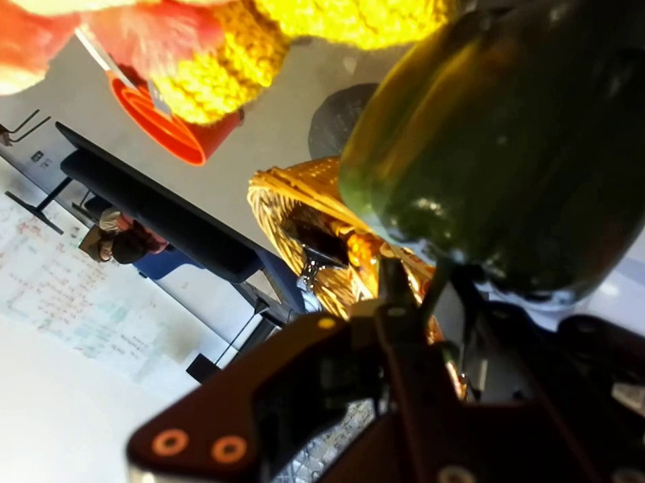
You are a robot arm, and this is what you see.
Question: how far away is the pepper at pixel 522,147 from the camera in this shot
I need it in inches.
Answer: Around 4.6 inches.

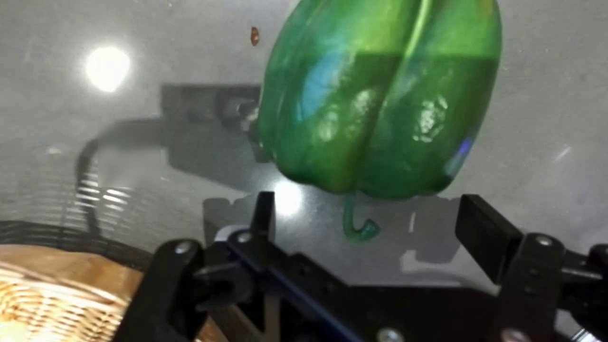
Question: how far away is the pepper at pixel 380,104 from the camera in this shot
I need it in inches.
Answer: Around 4.2 inches.

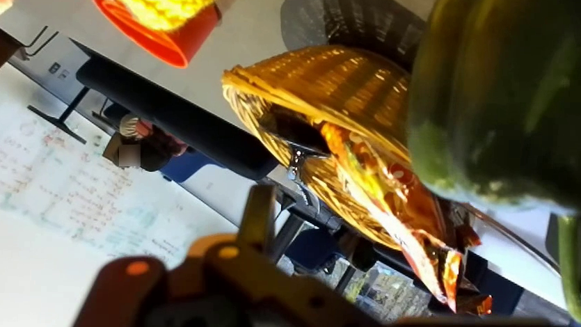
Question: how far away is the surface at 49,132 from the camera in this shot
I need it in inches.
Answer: Around 178.5 inches.

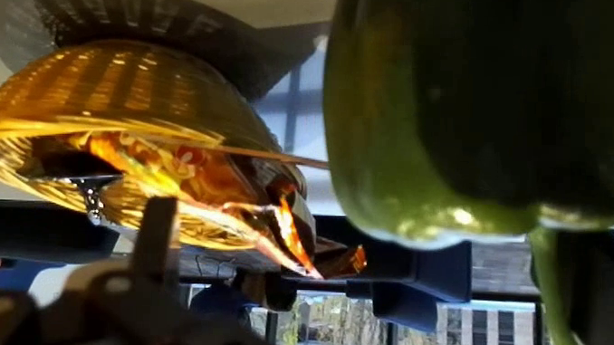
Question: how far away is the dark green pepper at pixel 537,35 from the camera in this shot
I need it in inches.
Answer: Around 5.0 inches.

